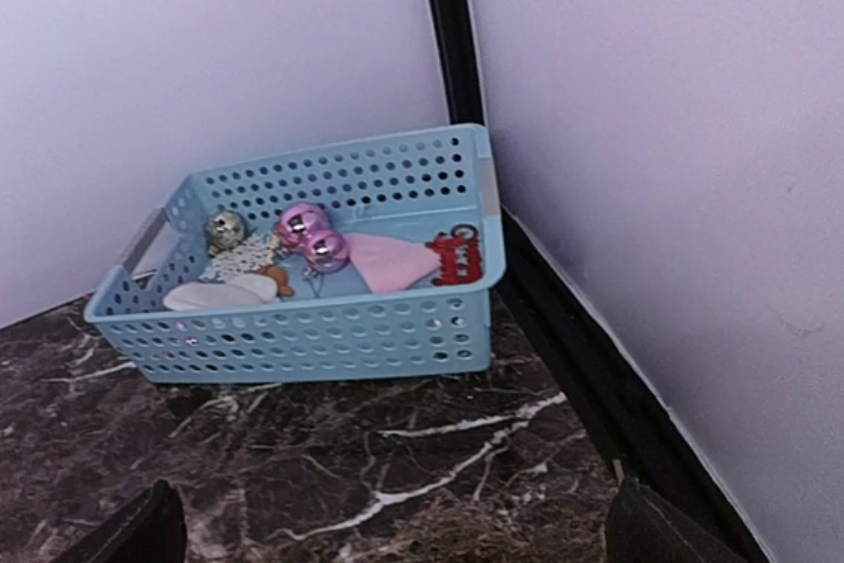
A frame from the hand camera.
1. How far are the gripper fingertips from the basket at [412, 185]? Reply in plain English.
Straight-line range from the fingertips to the basket at [412, 185]: 390 mm.
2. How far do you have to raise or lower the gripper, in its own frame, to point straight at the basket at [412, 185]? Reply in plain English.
In the gripper's frame, the vertical correction needed to align with the basket at [412, 185] is 51 mm down.
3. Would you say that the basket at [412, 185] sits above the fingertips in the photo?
Yes.
